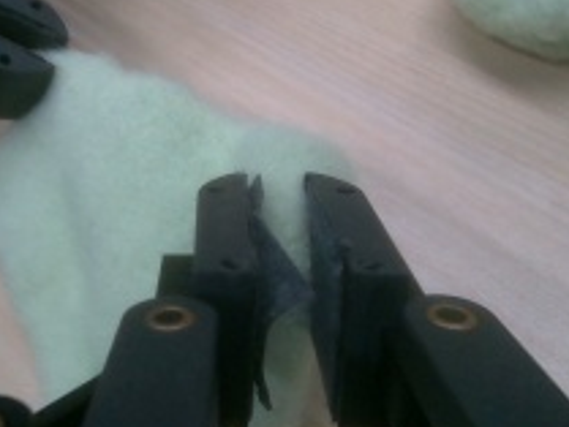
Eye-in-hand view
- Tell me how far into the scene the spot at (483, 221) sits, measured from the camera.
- 5.4in
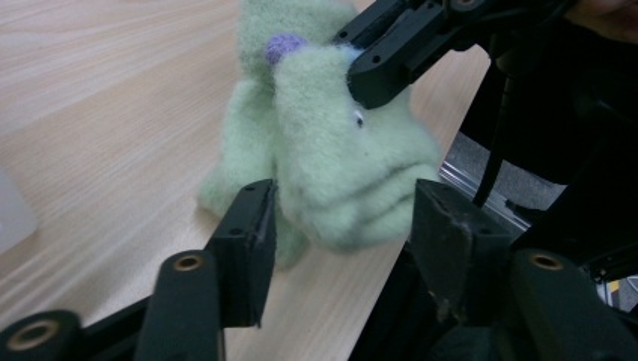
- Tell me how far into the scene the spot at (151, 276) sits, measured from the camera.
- 5.5in
